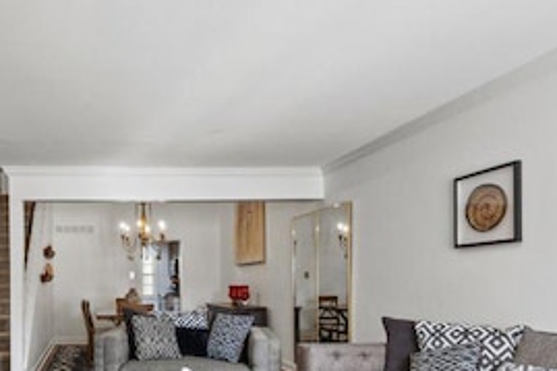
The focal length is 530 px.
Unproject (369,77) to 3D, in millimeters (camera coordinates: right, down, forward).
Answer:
(448, -592, 3422)

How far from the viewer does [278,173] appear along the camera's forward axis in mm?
5819

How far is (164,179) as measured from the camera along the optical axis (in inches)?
210

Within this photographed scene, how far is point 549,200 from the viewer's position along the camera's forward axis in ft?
11.5

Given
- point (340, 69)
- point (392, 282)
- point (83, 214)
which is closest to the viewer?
point (340, 69)

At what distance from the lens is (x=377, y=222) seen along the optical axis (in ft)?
16.6

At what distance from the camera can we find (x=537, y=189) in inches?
141

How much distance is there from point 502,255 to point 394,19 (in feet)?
5.85

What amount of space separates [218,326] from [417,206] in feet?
5.97

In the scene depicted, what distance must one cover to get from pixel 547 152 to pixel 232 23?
6.63 feet

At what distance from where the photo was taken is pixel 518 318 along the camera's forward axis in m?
3.57

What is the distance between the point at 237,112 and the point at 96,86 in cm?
108

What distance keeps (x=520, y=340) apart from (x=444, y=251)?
1.09m

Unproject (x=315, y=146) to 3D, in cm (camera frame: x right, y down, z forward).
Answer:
(24, -31, 496)

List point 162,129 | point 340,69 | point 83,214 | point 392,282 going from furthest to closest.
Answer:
1. point 83,214
2. point 392,282
3. point 162,129
4. point 340,69

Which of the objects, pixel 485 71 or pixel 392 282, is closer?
pixel 485 71

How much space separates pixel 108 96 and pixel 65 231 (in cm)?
607

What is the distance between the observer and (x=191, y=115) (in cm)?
372

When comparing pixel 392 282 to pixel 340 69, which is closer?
pixel 340 69

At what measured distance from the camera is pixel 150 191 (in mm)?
5274

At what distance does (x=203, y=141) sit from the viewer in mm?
4453

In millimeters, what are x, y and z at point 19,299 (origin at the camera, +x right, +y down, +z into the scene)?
(-2490, 1082, 4548)
